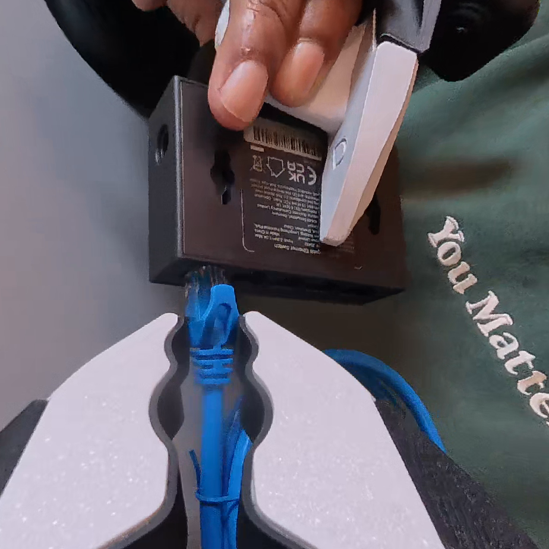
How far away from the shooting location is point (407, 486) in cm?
7.5

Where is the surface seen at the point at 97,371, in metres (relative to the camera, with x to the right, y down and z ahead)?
(-0.038, 0.021, 0.097)

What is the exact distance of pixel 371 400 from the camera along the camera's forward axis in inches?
3.75

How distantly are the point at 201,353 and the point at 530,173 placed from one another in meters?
0.236

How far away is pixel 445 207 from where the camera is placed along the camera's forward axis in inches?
11.46

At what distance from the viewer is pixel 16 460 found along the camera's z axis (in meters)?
0.072

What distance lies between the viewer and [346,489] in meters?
0.074

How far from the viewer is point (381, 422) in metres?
0.089

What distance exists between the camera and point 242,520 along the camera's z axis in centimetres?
6.9

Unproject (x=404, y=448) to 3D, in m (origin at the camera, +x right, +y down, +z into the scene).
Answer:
(0.023, 0.031, 0.084)

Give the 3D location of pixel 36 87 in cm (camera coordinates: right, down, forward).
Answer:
(-11.0, -8.4, 22.5)

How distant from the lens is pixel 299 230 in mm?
148

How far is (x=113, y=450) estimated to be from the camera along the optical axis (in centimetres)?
7.6
